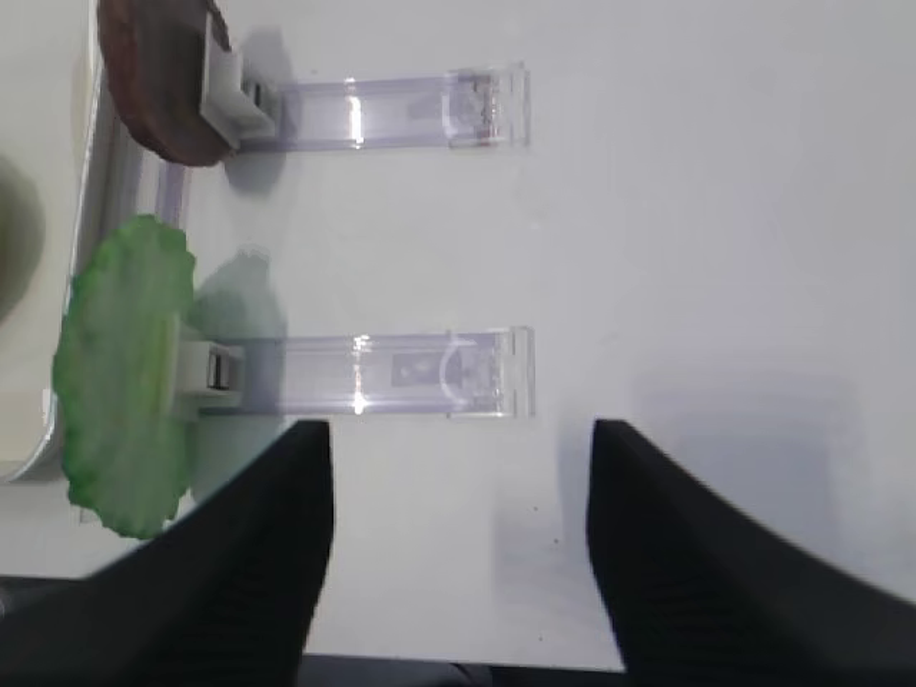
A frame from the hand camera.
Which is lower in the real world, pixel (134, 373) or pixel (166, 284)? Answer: pixel (166, 284)
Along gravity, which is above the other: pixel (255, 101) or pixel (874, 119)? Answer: pixel (255, 101)
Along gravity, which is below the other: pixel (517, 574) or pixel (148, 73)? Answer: pixel (517, 574)
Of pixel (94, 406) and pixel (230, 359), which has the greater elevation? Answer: pixel (94, 406)
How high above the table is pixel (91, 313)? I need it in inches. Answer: 4 inches
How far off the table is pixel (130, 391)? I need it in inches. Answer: 3 inches
